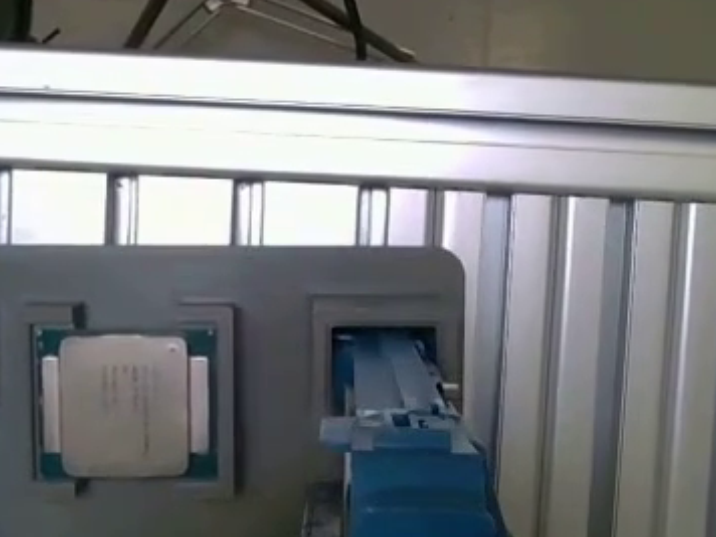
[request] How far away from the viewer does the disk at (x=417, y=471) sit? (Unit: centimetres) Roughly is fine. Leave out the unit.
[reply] 13
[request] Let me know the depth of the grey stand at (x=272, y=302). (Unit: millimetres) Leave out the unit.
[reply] 241
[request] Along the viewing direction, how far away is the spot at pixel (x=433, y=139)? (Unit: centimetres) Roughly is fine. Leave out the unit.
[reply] 26
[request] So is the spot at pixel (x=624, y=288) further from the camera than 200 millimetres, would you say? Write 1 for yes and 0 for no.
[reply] 1
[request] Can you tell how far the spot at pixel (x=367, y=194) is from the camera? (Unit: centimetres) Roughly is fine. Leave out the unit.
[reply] 26
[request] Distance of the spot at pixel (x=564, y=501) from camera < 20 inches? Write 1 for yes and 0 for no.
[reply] 1
